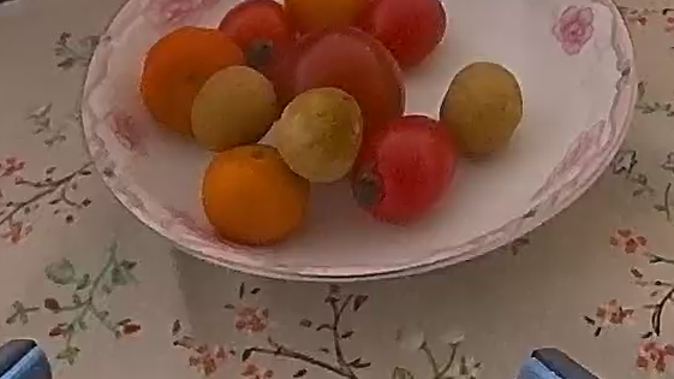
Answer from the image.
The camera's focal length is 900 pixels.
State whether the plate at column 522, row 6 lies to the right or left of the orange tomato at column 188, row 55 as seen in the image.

right

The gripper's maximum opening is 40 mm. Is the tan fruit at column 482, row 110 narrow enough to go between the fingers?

yep

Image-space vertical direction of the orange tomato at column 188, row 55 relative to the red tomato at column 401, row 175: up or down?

up

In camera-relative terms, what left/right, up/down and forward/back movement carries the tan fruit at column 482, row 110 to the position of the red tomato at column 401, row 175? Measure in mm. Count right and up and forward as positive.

(-28, -20, -20)

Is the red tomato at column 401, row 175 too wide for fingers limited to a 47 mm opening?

nope

